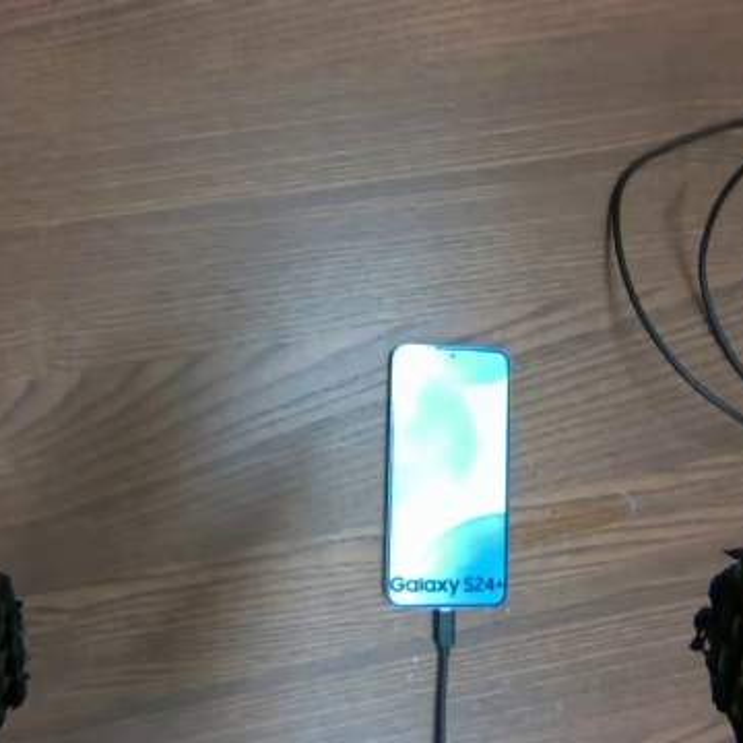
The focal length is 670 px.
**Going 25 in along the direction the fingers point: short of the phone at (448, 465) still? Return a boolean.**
false

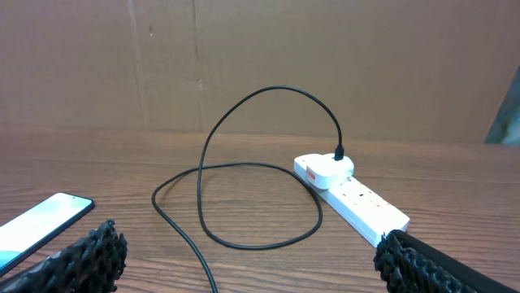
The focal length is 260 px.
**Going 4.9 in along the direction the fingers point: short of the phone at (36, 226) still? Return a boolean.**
true

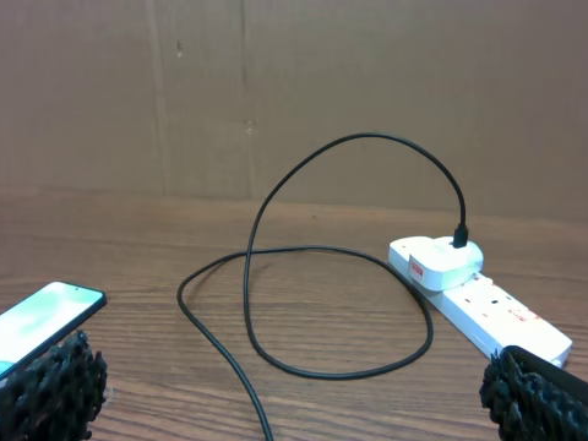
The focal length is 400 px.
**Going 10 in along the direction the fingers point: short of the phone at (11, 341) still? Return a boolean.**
false

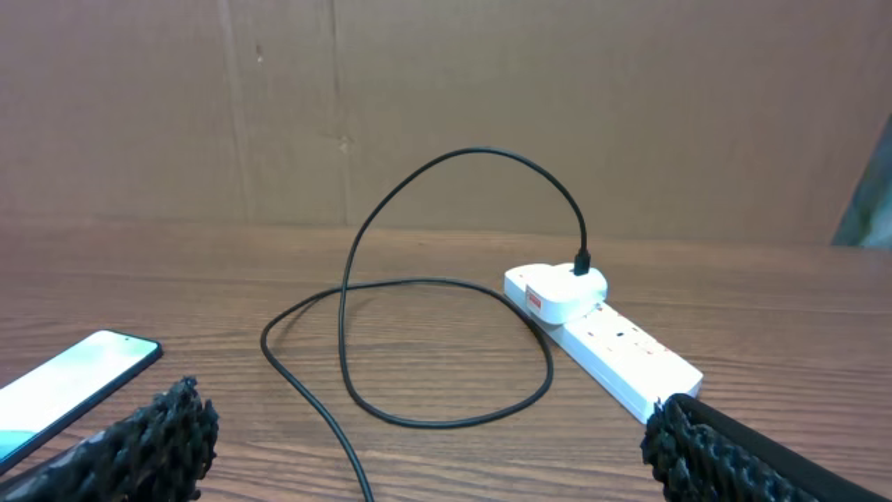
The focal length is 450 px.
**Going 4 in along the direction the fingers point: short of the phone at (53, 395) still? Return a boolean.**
true

